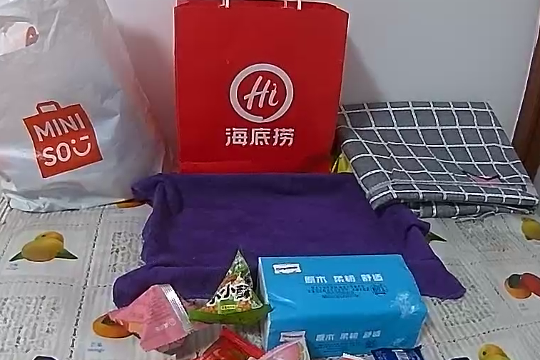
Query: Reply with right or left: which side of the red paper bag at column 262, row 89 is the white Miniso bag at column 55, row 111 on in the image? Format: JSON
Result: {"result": "left"}
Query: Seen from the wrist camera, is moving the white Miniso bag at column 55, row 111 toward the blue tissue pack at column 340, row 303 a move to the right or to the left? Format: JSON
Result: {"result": "right"}
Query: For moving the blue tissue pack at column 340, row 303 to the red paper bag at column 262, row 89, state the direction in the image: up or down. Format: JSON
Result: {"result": "up"}
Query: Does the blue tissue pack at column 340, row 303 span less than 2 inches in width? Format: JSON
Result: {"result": false}
